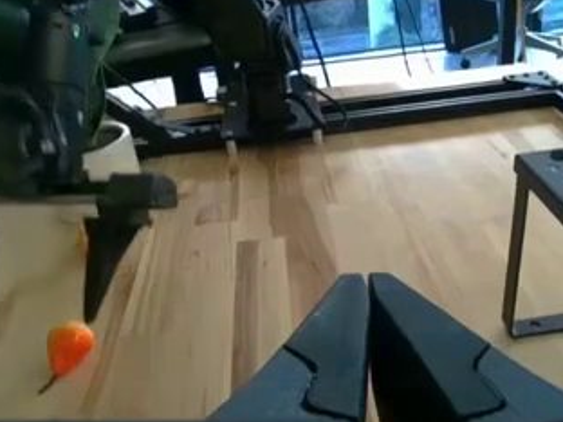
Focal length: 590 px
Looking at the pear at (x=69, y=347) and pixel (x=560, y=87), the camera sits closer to the pear at (x=69, y=347).
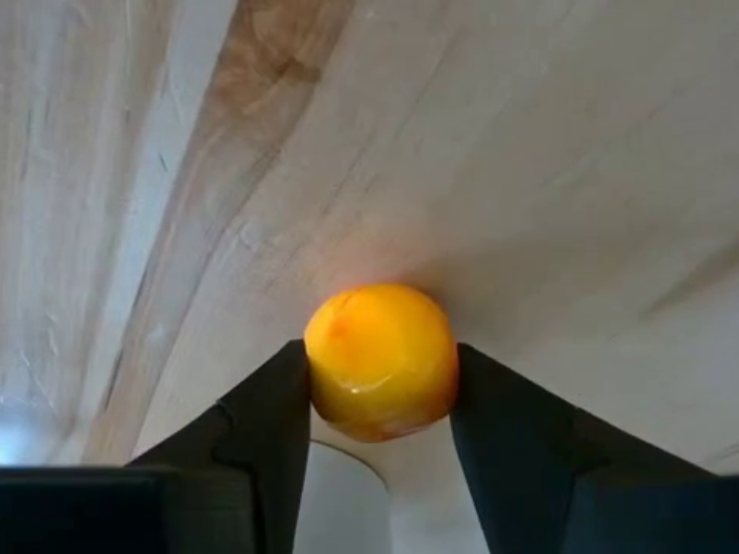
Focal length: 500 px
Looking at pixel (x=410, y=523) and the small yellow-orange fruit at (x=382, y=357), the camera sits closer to the small yellow-orange fruit at (x=382, y=357).
